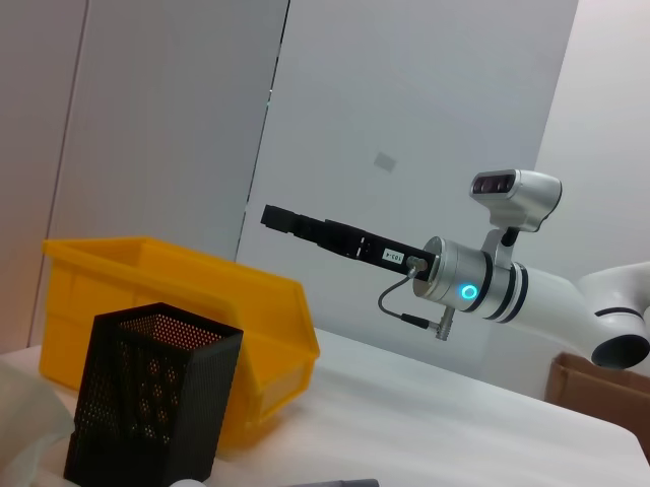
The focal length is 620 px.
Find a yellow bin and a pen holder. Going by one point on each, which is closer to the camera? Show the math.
Yellow bin: pixel (112, 274), depth ≈ 50.3 cm
Pen holder: pixel (160, 362), depth ≈ 37.3 cm
Comparison: 37.3 < 50.3
Closer to the camera: pen holder
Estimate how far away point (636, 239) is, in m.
2.565
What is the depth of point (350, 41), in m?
0.929
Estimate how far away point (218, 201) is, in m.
0.905
